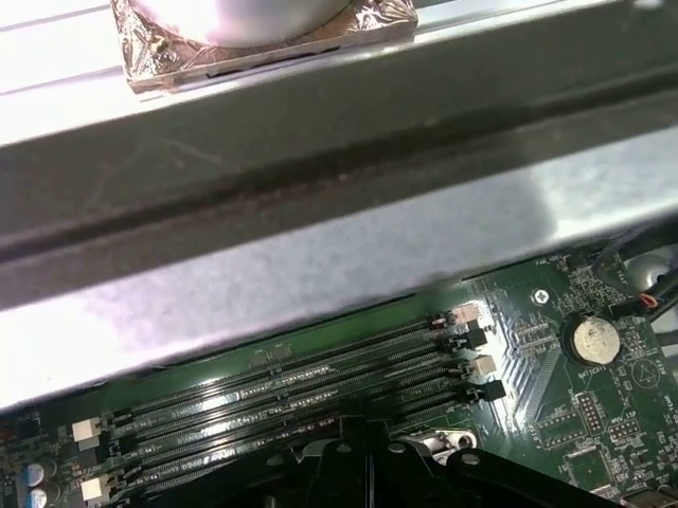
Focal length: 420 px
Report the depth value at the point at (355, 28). 22.7 centimetres
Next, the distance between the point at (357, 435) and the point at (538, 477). 4.7 centimetres
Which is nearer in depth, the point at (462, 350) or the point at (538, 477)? The point at (538, 477)
